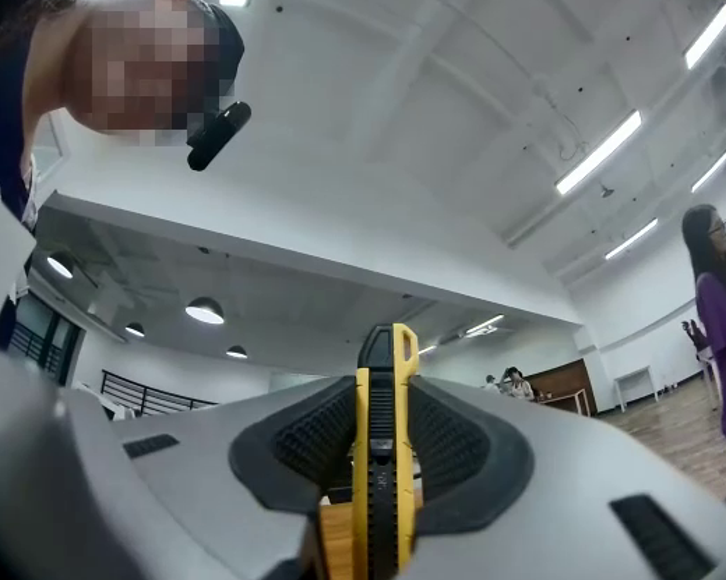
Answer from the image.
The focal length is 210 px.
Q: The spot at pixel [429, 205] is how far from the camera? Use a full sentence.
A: The image puts the spot at pixel [429, 205] at a depth of 8.4 ft.
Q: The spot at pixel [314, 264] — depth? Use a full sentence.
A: The camera sees the spot at pixel [314, 264] at a depth of 5.1 ft.
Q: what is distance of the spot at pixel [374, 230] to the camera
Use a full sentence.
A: The camera sees the spot at pixel [374, 230] at a depth of 6.1 ft.
